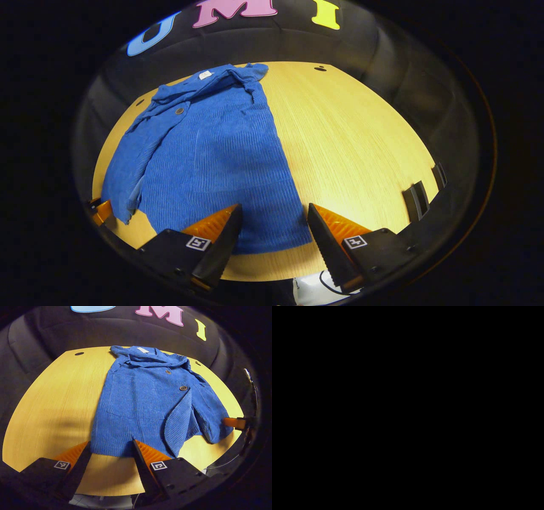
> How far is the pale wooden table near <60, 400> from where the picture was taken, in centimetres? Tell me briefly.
Estimated at 18.6 centimetres.
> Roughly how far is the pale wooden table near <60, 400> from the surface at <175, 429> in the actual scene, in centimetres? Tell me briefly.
roughly 26.7 centimetres
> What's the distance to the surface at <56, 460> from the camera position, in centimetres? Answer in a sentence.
I'd estimate 5.8 centimetres.
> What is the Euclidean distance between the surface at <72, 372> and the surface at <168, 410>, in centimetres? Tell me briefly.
32.6 centimetres
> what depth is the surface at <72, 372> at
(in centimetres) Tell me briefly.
27.0 centimetres, roughly.
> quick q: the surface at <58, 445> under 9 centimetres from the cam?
no
